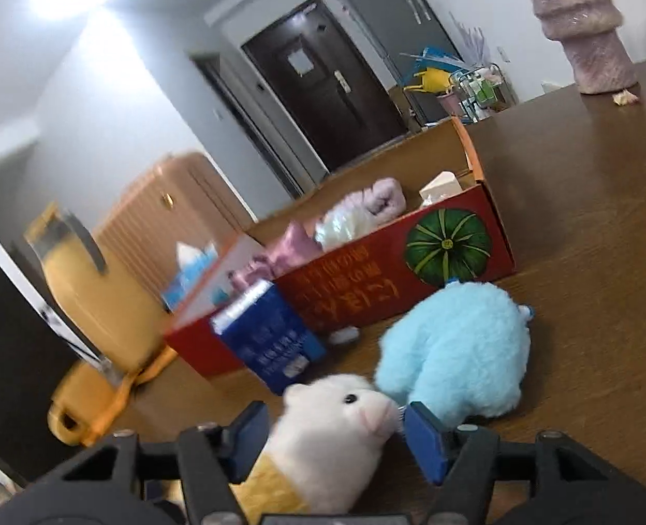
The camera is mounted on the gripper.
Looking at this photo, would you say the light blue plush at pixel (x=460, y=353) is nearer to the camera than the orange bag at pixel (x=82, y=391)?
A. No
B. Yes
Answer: B. Yes
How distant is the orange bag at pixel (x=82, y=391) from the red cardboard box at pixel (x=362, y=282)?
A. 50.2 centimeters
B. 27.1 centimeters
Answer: A. 50.2 centimeters
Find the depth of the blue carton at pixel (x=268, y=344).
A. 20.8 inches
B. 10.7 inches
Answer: B. 10.7 inches
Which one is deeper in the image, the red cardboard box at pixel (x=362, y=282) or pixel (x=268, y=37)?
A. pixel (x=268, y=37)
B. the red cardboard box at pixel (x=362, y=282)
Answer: A. pixel (x=268, y=37)
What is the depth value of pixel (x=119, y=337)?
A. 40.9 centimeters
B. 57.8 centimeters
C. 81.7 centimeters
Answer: B. 57.8 centimeters
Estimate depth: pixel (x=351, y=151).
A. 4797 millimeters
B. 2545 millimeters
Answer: A. 4797 millimeters
